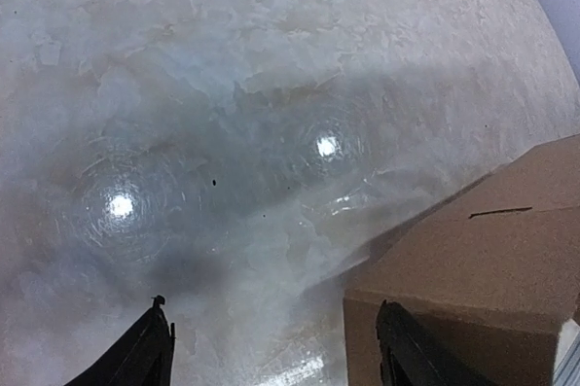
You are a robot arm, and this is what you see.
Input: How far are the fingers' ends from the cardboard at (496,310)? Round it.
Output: About 0.06 meters
